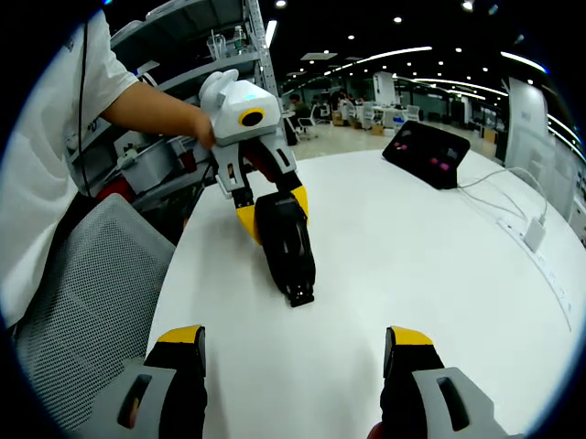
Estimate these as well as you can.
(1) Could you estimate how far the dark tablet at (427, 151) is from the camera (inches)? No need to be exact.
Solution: ~14 inches
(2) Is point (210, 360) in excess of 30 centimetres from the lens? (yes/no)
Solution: No
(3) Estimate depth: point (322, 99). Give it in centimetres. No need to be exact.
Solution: ~459 centimetres
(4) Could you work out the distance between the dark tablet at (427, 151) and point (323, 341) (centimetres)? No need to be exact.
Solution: ~45 centimetres
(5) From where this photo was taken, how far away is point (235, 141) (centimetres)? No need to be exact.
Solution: ~20 centimetres
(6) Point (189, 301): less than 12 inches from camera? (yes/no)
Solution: Yes
